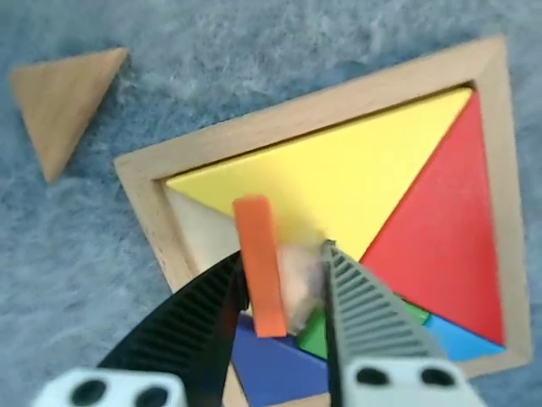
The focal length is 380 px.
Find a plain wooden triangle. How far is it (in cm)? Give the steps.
Pixel: (60, 98)
Opposite edges: (13, 72), (91, 117)
Apparent span = sqrt((91 - 13)^2 + (117 - 72)^2) = 90 px
Actual span: about 2.6 cm
Distance = focal length * actual span / apparent span = 380 * 2.6 / 90 = 11.0 cm
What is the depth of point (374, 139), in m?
0.118
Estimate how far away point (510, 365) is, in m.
0.147
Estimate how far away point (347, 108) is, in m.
0.116
